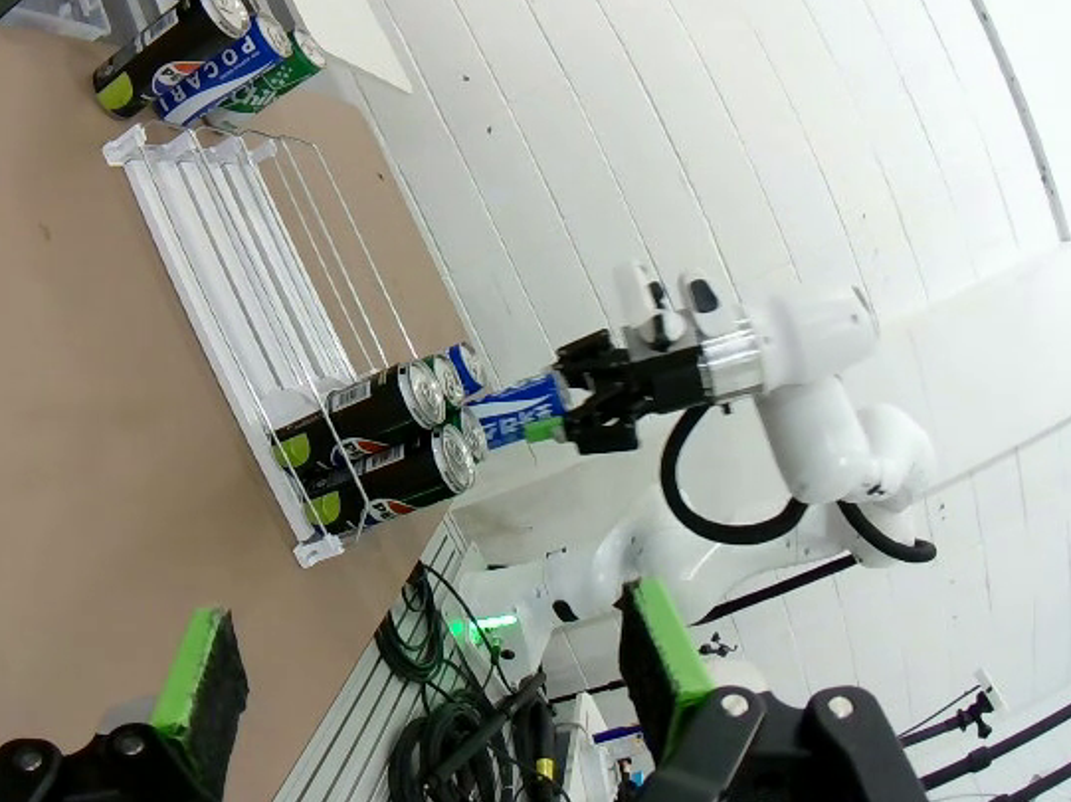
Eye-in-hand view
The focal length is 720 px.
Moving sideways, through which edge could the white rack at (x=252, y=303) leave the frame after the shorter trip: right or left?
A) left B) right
A)
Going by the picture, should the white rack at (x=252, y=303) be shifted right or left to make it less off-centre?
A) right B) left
A)
